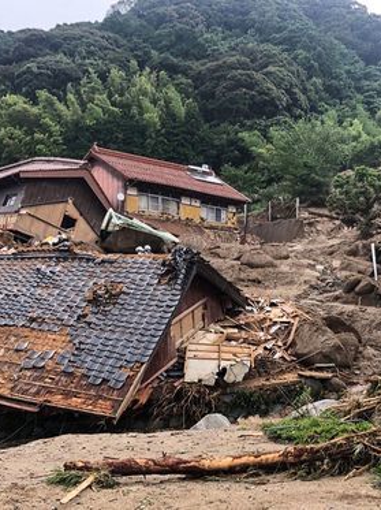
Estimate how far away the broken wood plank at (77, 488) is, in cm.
441.4
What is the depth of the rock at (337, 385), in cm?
951.6
